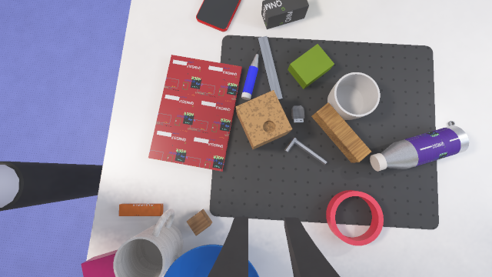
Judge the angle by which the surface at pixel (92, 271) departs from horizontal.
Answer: 0°
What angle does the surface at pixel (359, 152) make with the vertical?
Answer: 90°
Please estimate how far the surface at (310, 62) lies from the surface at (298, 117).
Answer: 104 mm
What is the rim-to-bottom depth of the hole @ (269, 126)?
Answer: 7 mm
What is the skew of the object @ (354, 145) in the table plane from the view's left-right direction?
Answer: 51°
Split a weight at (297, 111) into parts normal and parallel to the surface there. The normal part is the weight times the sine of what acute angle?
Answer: 88°
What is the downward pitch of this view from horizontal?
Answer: 83°
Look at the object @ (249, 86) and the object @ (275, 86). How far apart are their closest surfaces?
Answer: 5 mm
